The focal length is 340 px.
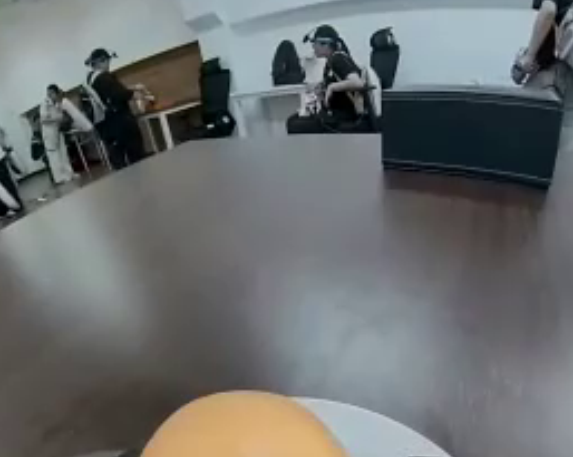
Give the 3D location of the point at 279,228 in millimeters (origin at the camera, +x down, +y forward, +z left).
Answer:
(0, 341, 7)

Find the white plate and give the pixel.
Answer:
(371, 435)

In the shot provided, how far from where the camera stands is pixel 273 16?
11.679 ft

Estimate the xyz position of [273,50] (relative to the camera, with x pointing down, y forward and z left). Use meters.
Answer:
(-2.015, 3.729, 0.139)

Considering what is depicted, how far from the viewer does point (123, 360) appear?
0.655 ft

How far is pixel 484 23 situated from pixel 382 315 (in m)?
3.67

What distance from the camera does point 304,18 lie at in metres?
3.45

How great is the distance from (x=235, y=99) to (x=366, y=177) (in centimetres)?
356.2

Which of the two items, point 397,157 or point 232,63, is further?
point 232,63

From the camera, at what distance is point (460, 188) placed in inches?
14.64

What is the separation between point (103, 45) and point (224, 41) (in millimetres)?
2327

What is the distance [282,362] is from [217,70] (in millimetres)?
4250

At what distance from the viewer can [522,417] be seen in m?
0.12

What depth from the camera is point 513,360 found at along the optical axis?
0.512 feet

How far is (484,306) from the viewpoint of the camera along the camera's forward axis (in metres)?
0.20

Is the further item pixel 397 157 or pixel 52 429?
pixel 397 157

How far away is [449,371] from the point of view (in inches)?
6.22

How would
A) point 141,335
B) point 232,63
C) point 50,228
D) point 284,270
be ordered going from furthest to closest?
point 232,63
point 50,228
point 284,270
point 141,335
